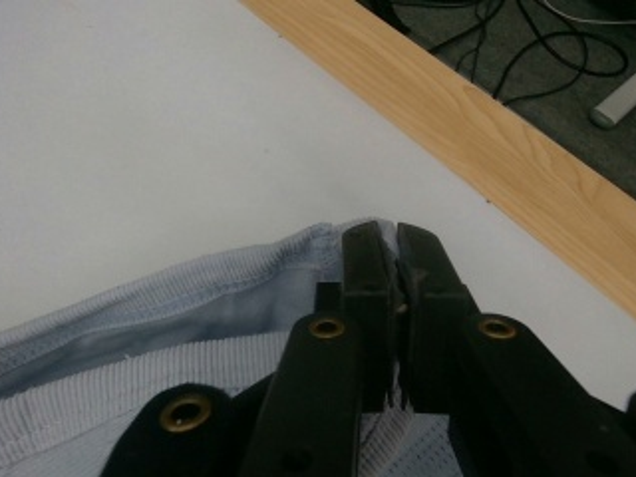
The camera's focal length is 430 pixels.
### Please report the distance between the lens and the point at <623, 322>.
about 23.0 cm

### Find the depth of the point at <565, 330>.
about 22.7 cm

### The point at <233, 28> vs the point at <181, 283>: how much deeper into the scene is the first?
about 13.4 cm

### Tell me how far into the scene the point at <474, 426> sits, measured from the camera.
about 6.5 cm

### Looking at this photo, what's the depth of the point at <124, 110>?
about 29.4 cm

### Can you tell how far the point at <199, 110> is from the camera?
about 29.6 cm

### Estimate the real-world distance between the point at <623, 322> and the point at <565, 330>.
about 3.5 cm

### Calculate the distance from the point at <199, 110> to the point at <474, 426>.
about 27.8 cm

